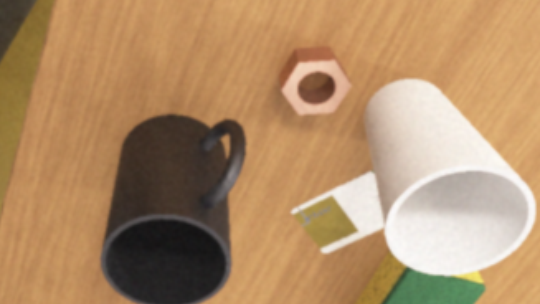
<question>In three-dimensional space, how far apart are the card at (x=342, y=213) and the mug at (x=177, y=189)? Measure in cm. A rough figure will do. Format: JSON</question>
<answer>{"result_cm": 17}</answer>
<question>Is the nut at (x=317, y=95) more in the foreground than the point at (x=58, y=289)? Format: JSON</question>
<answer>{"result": true}</answer>
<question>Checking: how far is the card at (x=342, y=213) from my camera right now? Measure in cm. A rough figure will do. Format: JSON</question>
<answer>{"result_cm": 50}</answer>
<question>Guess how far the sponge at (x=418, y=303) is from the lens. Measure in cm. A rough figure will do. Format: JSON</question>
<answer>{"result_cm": 52}</answer>
